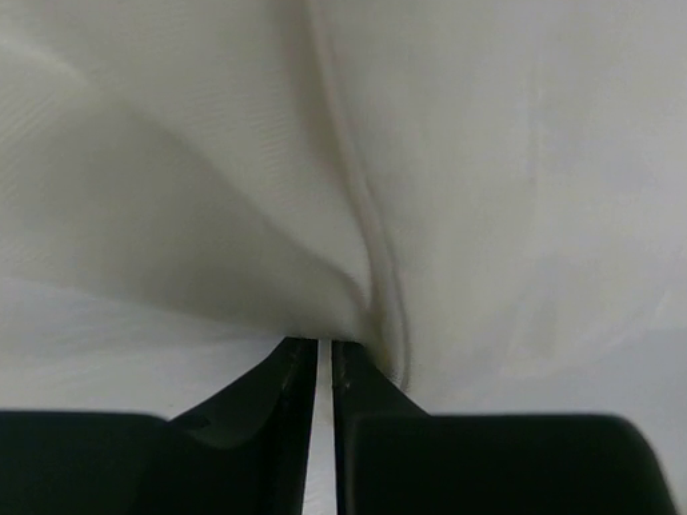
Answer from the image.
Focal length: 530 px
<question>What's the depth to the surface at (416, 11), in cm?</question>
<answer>Approx. 11.1 centimeters</answer>
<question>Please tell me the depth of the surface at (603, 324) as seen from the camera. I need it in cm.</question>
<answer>Approx. 19.4 centimeters</answer>
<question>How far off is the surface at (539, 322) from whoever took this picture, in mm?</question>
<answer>Approx. 184 millimeters</answer>
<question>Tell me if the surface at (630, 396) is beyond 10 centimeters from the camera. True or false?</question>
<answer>True</answer>
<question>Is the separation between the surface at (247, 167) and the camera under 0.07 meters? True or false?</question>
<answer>False</answer>
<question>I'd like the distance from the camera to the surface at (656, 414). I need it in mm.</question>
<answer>Approx. 245 millimeters</answer>
